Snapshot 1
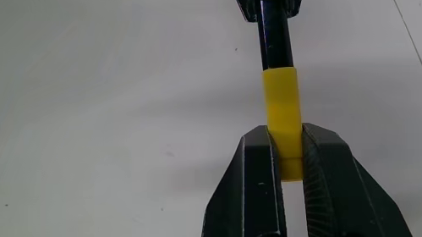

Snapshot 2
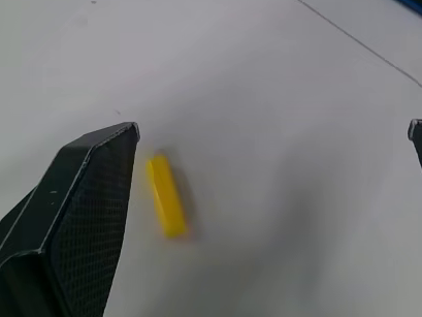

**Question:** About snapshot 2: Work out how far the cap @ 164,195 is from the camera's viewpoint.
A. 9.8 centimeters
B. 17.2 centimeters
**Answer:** B

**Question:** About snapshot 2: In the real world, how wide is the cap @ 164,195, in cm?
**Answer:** 1.2 centimeters

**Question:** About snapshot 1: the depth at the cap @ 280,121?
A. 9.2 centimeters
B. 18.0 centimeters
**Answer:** A

